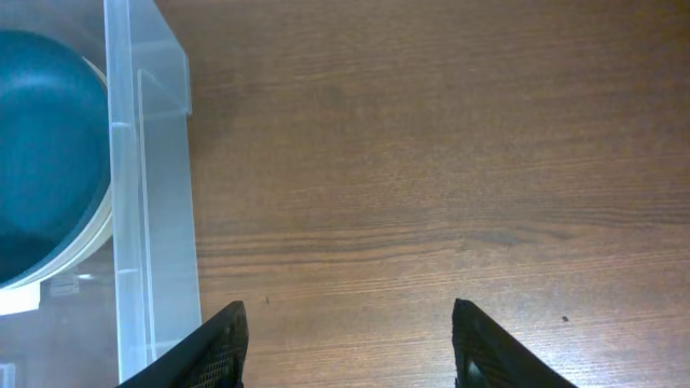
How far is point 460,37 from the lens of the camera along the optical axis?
348 millimetres

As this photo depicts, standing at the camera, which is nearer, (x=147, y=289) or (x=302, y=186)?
(x=147, y=289)

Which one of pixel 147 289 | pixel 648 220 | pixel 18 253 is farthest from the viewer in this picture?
pixel 648 220

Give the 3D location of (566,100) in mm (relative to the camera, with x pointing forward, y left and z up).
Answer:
(335, -217, 89)

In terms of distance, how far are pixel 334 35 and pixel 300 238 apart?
8.09 inches

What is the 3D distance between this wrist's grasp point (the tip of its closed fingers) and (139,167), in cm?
16.5

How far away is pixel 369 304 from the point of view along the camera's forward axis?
306 millimetres

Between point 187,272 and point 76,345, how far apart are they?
0.123 metres

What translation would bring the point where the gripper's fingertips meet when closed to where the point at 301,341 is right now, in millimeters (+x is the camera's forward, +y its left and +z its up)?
(208, 35, -94)

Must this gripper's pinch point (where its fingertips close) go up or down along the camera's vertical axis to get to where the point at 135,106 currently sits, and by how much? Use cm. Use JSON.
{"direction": "up", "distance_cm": 8.7}

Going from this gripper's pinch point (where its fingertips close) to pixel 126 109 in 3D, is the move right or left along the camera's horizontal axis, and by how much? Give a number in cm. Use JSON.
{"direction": "left", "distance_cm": 12.5}

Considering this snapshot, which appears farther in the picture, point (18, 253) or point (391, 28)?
point (391, 28)

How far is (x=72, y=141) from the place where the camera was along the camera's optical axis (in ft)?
1.008

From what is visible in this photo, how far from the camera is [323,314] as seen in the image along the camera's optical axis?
0.306 metres

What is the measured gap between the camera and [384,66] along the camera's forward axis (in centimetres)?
34.4

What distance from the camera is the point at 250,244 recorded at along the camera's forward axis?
0.317 meters

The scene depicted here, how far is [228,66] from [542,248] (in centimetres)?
34.4

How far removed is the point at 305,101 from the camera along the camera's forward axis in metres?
0.339

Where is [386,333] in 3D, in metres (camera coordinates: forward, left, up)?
(0.302, -0.039, -0.122)

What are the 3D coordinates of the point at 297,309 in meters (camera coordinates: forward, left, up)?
(0.307, 0.039, -0.103)

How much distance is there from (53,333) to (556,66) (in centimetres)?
53.0

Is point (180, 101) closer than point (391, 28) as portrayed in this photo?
Yes

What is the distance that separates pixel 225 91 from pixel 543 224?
1.066 feet

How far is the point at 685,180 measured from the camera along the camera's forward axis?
0.319 meters

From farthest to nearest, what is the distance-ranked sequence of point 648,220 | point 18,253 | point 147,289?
point 648,220 > point 18,253 > point 147,289

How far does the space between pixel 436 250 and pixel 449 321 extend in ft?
0.203

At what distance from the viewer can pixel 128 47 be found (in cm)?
21.1
